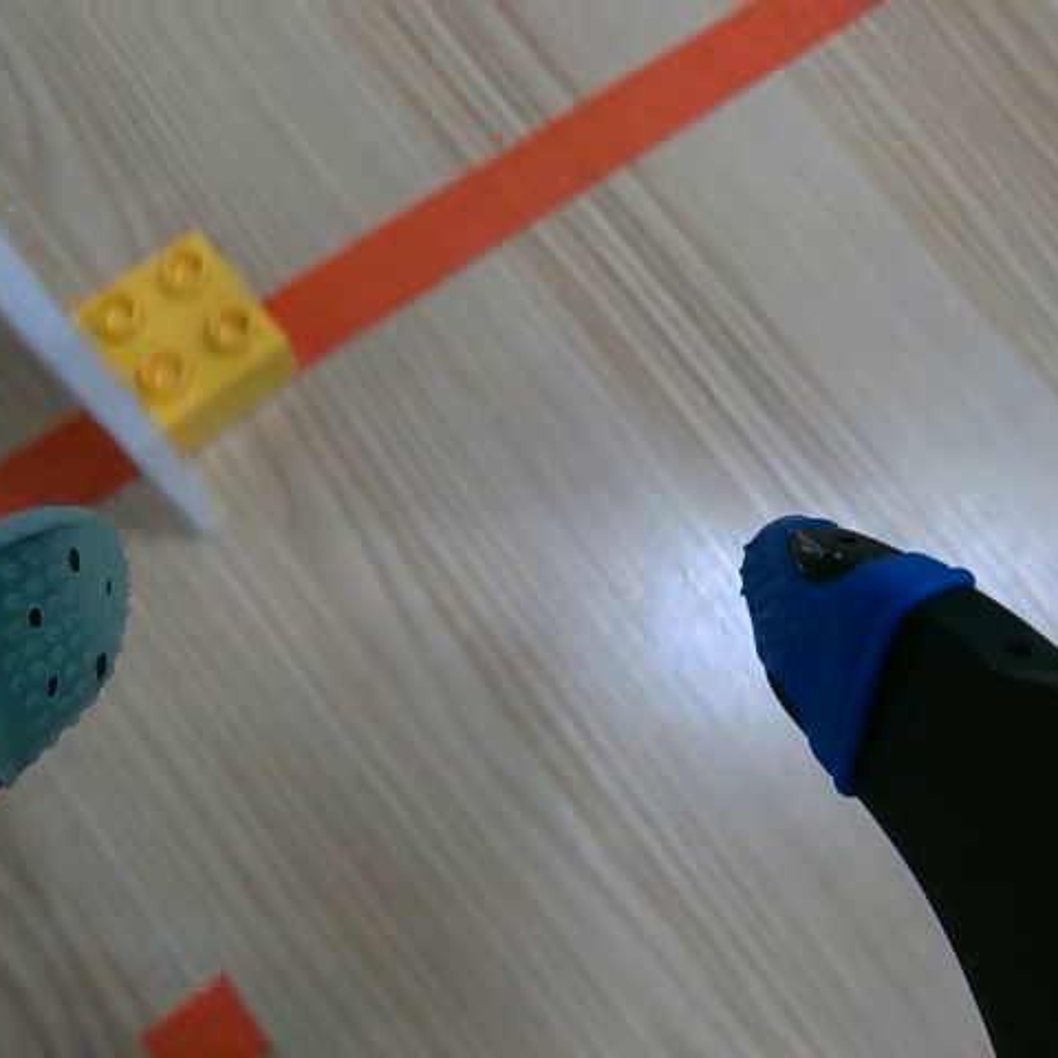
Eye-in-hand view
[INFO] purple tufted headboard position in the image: Not in this picture.
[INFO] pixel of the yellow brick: (184, 336)
